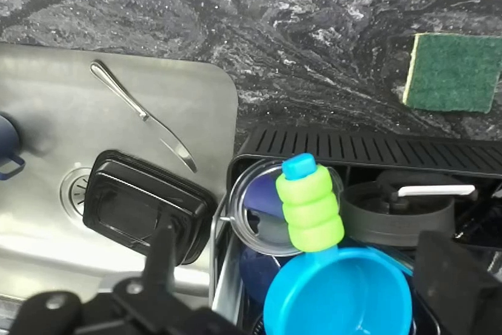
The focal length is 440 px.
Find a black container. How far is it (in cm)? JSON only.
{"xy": [139, 194], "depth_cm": 69.5}
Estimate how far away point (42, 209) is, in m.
0.79
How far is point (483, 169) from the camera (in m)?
0.34
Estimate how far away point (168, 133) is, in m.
0.68
